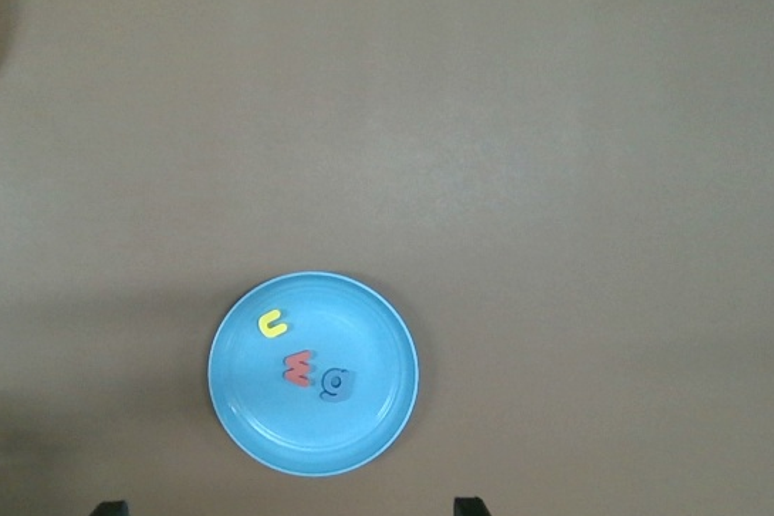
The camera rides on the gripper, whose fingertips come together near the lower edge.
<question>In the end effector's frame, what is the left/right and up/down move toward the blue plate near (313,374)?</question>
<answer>left 0.2 centimeters, then down 4.9 centimeters</answer>
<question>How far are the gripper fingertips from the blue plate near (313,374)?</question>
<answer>37.1 centimeters</answer>
